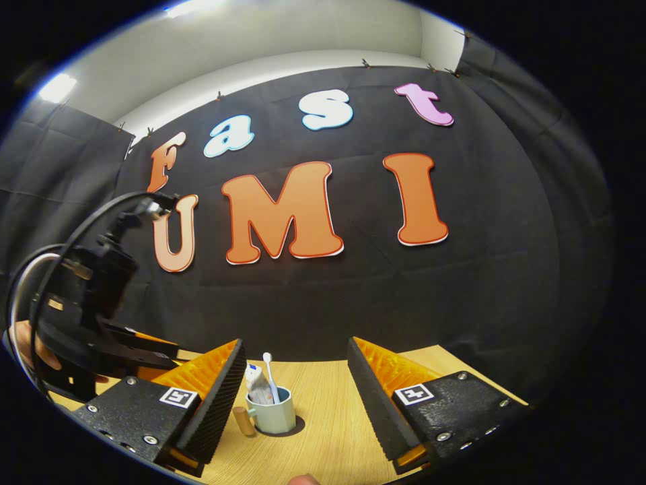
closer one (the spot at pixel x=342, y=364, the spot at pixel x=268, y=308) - the spot at pixel x=342, y=364
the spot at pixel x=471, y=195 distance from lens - 0.494 metres
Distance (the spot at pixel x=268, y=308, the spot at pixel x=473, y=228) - 0.635 metres
